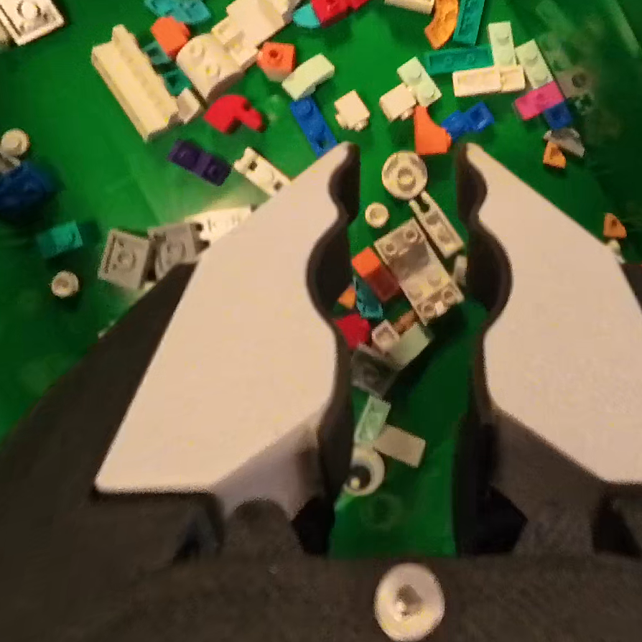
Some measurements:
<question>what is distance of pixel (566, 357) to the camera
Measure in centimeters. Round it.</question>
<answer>about 8 cm</answer>
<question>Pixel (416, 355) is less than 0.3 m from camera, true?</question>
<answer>yes</answer>
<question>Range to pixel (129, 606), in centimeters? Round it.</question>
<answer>about 6 cm</answer>
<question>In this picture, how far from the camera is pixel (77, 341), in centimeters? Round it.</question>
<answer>about 21 cm</answer>
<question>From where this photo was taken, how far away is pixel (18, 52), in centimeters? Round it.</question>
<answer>about 20 cm</answer>
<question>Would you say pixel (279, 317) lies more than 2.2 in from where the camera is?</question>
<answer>yes</answer>
